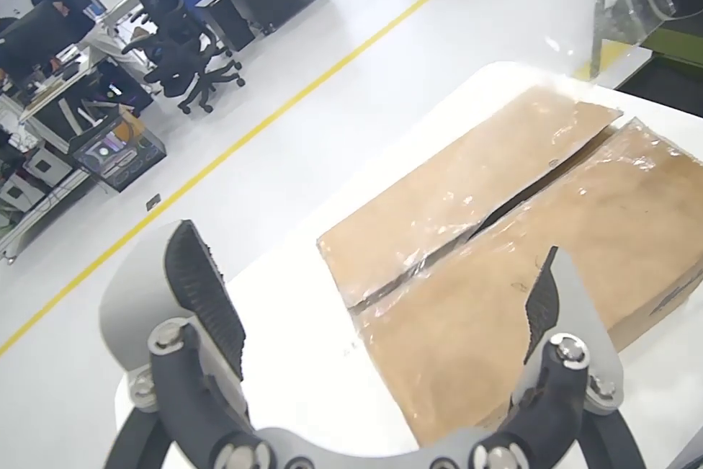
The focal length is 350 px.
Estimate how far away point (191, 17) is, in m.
2.647
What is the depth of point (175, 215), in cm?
207.8
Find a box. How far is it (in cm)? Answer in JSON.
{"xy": [642, 220], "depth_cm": 26.1}
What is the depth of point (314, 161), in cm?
183.4
